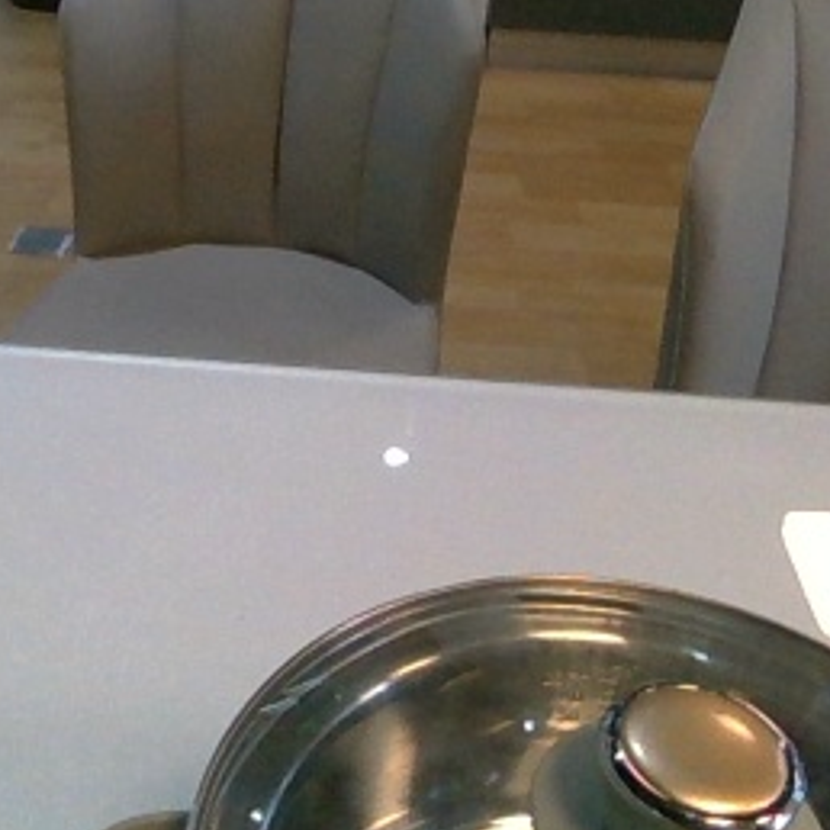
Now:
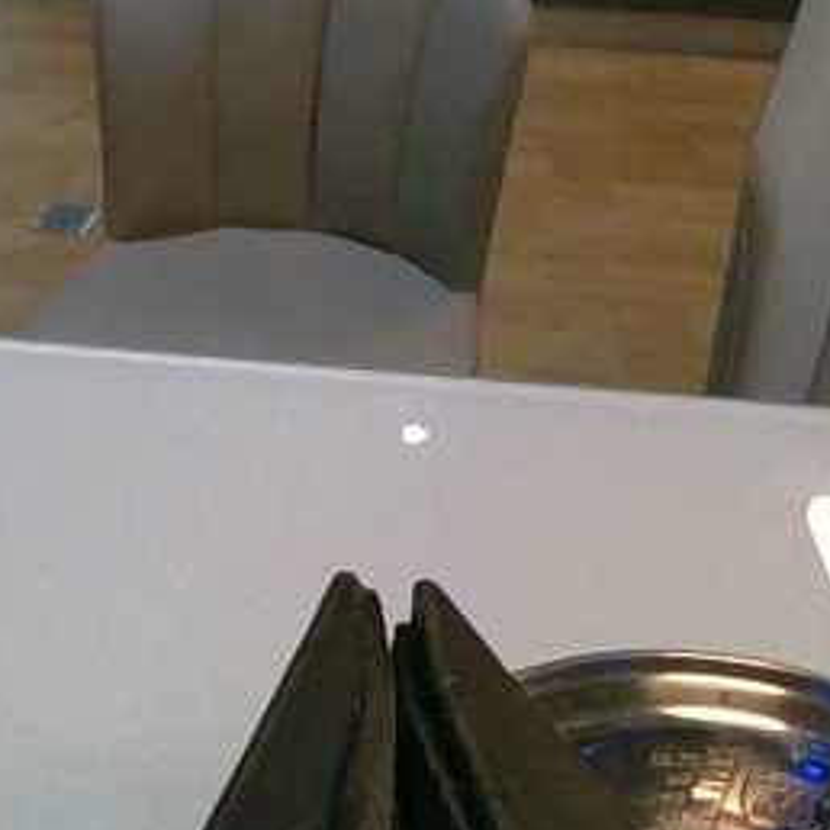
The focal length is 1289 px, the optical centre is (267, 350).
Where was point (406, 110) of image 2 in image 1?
[367, 128]
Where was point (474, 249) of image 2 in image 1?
[433, 262]
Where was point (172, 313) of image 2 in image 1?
[140, 326]
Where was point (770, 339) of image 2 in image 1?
[714, 341]
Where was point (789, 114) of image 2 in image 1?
[728, 125]
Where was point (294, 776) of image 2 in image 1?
on the gripper
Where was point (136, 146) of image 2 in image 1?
[105, 164]
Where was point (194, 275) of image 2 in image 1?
[162, 289]
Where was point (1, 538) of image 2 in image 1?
out of view
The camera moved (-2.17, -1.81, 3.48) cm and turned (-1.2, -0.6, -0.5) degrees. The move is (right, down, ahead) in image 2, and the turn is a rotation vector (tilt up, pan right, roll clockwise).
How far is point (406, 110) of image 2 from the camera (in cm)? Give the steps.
In image 1: (367, 128)
Lens distortion: small
Without the rotation = (367, 128) rotated by (1.2, 0.6, 0.5) degrees = (383, 101)
Parallax in x = 383 - 406 = -23 px
Pixels from centre = 383 - 267 = 116 px
Depth = (focal length * move right - pixels from centre * move ahead) / parallax = (1289 * (-2.17) - 116 * 3.48) / (-23) = (-2797.13 - 403.68) / (-23) = -3200.81 / (-23) = 139.2 cm
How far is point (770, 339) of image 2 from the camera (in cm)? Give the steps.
In image 1: (714, 341)
Lens distortion: small
Without the rotation = (714, 341) rotated by (1.2, 0.6, 0.5) degrees = (730, 318)
Parallax in x = 730 - 770 = -40 px
Pixels from centre = 730 - 267 = 463 px
Depth = (focal length * move right - pixels from centre * move ahead) / parallax = (1289 * (-2.17) - 463 * 3.48) / (-40) = (-2797.13 - 1611.24) / (-40) = -4408.37 / (-40) = 110.2 cm
